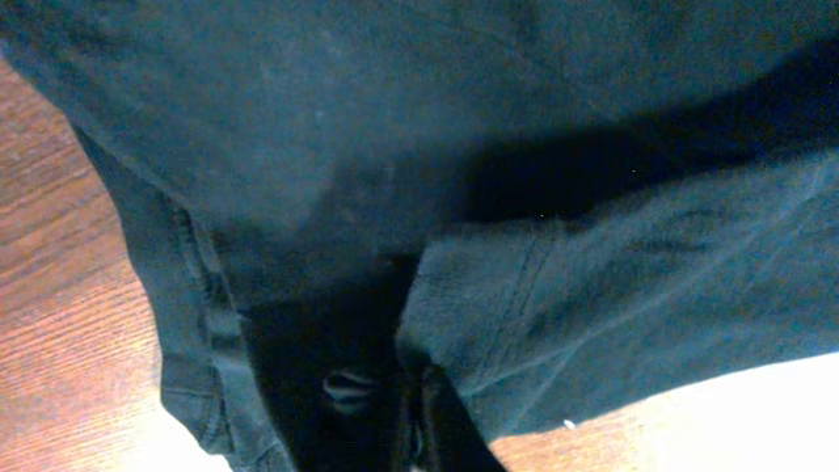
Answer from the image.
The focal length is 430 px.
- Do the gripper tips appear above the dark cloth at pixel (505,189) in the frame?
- no
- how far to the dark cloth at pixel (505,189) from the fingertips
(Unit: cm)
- roughly 6.2 centimeters
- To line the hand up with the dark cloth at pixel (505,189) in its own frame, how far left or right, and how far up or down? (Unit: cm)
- right by 2.6 centimeters and up by 2.9 centimeters
